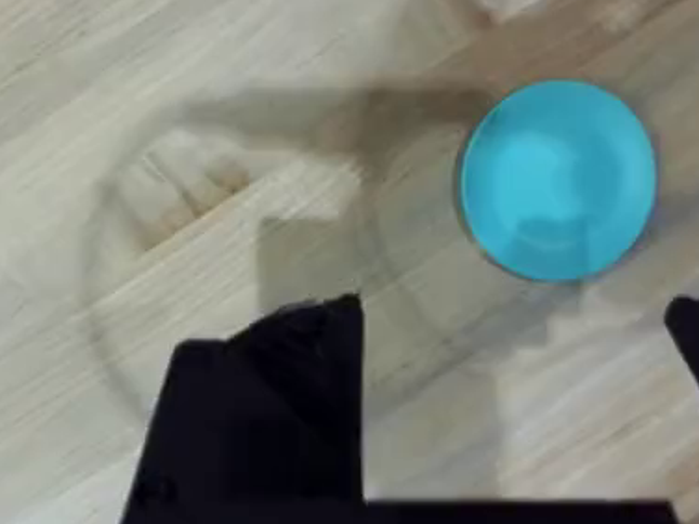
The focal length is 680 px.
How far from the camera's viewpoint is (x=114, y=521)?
40.4cm

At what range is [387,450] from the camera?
1.341ft

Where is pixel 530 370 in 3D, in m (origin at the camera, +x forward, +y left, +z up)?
(0.409, -0.110, -0.066)

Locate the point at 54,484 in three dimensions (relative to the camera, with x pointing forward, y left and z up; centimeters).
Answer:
(40.0, 17.2, -13.0)

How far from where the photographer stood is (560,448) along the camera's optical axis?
41.6 centimetres

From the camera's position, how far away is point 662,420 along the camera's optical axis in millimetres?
418

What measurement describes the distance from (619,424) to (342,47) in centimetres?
28.2

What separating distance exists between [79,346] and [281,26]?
215 millimetres

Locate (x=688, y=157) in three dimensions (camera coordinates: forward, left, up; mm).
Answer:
(399, -202, 63)

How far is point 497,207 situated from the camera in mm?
391

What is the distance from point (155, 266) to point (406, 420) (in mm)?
174

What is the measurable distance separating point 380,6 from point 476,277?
16.5 cm

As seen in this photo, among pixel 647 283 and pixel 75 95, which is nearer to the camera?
pixel 75 95

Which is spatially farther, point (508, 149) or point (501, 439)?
point (501, 439)

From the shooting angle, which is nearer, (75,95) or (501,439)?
(75,95)

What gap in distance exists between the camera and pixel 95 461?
399 mm

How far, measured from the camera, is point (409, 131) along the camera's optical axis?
0.388m

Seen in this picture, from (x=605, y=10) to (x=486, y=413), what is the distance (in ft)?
0.809

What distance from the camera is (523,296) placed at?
0.403 metres

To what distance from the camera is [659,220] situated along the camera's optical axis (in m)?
0.403

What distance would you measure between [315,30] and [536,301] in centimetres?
20.3
